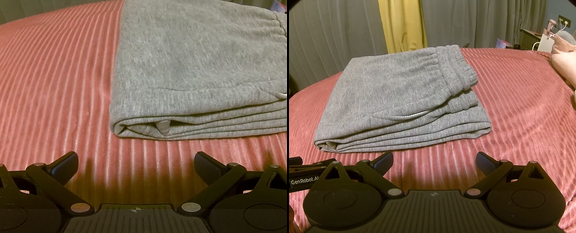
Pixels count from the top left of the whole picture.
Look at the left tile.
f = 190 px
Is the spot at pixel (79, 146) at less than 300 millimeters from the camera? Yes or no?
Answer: yes
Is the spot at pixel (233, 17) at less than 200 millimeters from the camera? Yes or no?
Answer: no
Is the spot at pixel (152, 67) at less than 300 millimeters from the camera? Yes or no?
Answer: yes
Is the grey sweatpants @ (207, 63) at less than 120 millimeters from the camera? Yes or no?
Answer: no
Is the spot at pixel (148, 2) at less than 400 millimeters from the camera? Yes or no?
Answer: yes
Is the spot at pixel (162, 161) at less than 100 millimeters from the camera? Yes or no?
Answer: no
